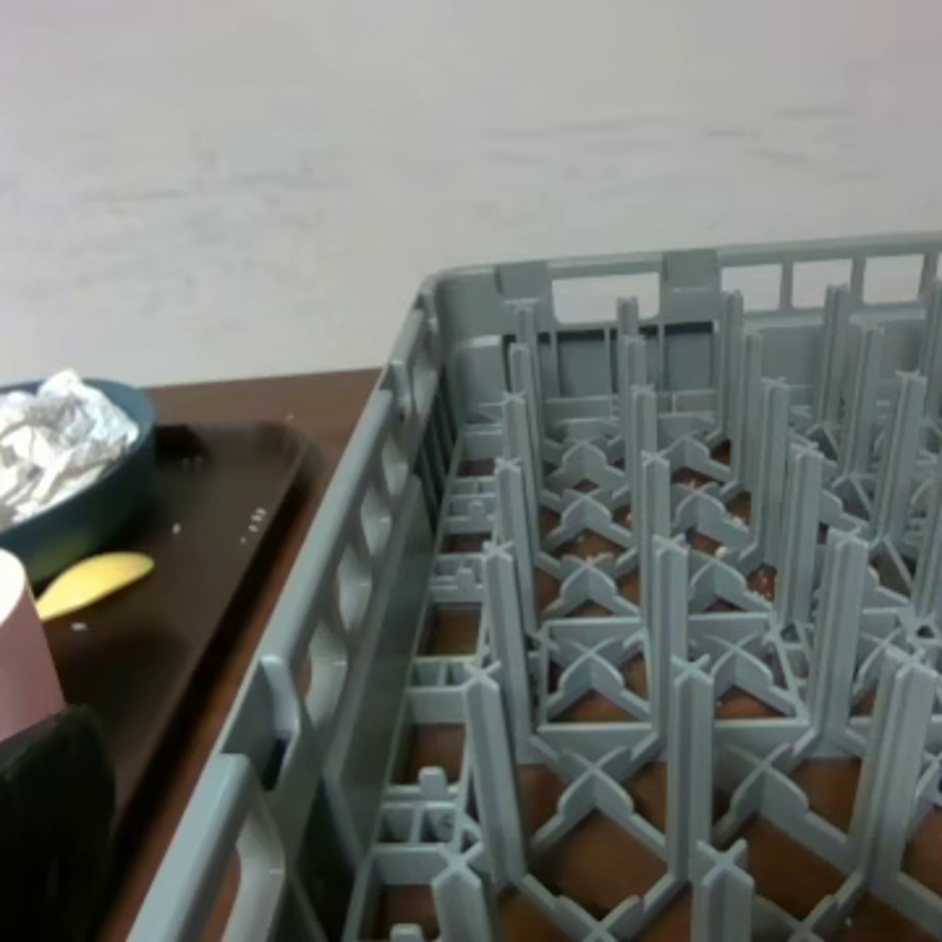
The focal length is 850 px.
To bring the tool in line with the white tissue at pixel column 53, row 433, nudge it left.
The gap from the gripper tips to the dark brown serving tray at pixel column 134, row 645 is around 33.2 cm.
The forward offset of the white tissue at pixel column 53, row 433 from the gripper's fingertips along the gripper's axis is 35.5 cm.
